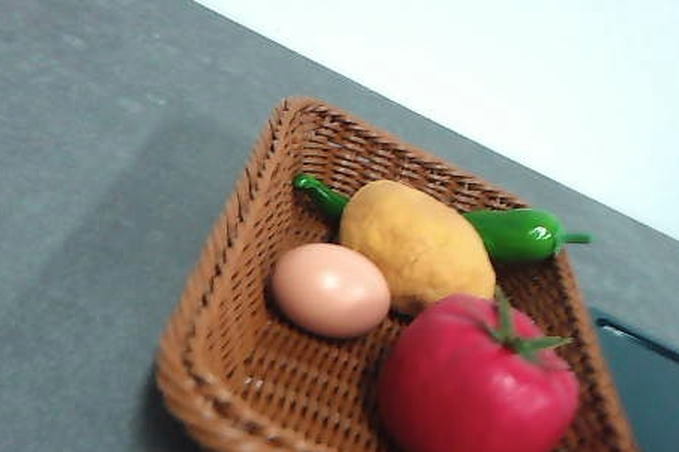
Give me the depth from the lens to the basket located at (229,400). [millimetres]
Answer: That's 206mm.
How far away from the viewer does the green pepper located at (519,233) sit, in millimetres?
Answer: 400mm.
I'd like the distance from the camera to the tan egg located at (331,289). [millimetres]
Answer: The camera is 312mm from the tan egg located at (331,289).
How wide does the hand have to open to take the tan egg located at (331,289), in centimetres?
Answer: About 5.9cm.
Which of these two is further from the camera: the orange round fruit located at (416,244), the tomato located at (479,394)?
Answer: The orange round fruit sits farther back.
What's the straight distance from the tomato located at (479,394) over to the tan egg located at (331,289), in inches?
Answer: About 3.5in.
